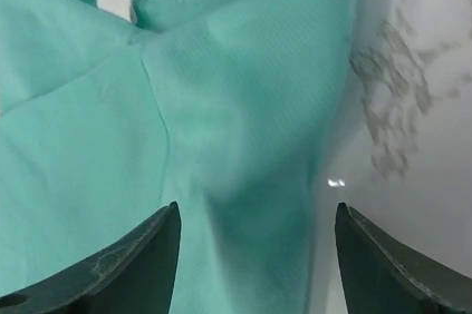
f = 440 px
left or right from the fingertips to the cloth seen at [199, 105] = Left.
the cloth depth value = 16.0 cm.
